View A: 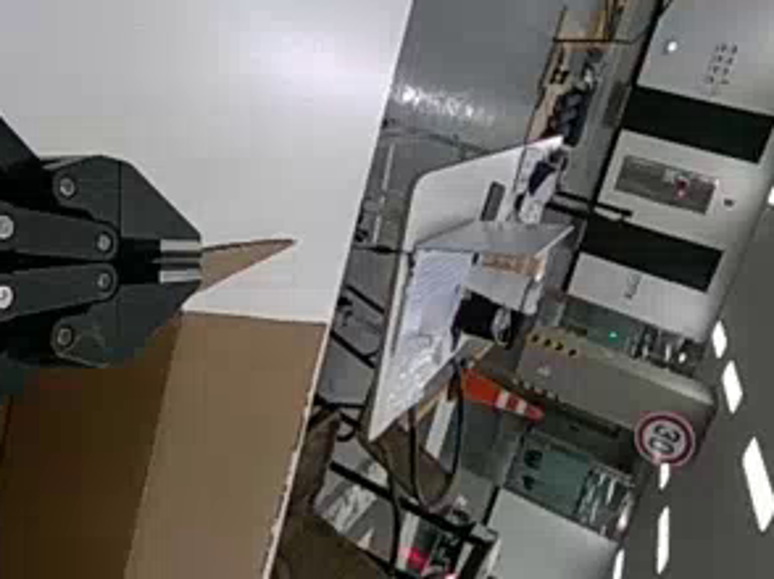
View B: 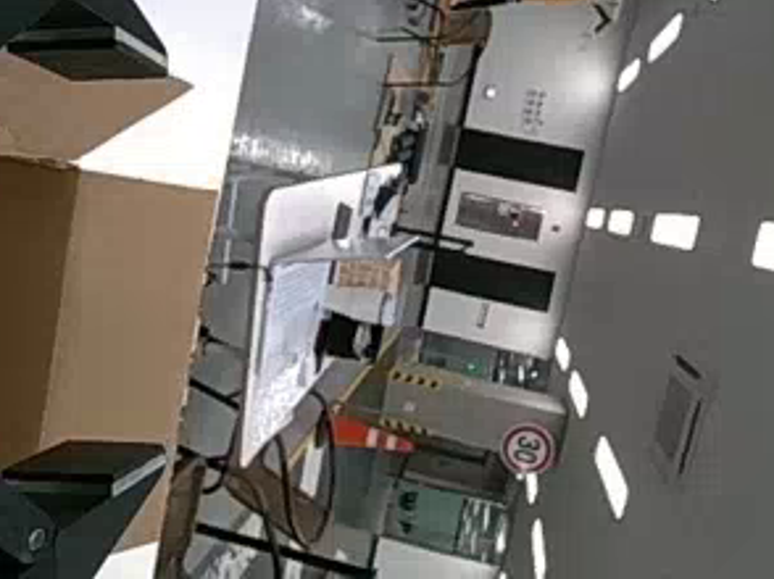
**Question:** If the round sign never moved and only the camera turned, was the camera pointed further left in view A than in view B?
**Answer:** yes

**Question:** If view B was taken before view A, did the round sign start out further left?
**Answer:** yes

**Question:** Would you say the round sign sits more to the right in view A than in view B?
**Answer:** yes

